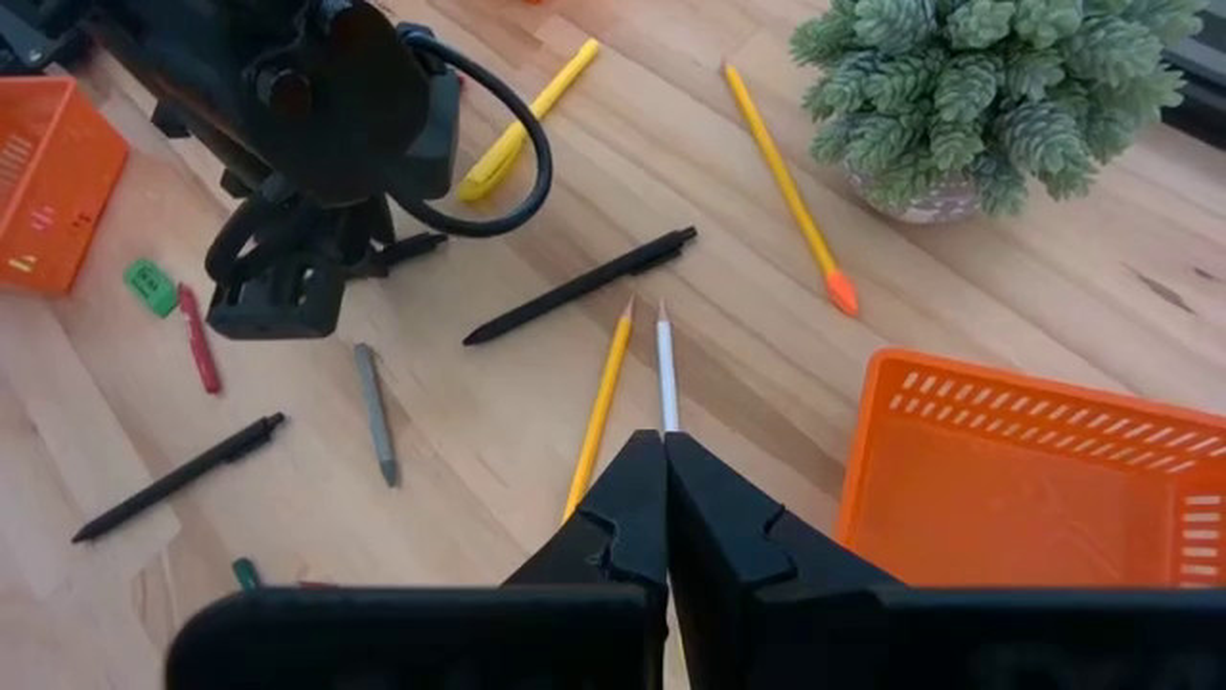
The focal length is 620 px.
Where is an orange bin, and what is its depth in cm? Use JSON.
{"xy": [62, 144], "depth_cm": 41.6}
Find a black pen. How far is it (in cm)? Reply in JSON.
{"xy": [658, 252], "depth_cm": 34.6}
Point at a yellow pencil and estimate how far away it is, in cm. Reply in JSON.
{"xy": [840, 290], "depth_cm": 31.9}
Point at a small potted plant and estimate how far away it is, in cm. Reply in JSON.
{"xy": [977, 94], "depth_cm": 21.9}
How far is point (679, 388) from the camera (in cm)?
32.6
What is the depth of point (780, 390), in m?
0.32
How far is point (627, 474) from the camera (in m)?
0.09
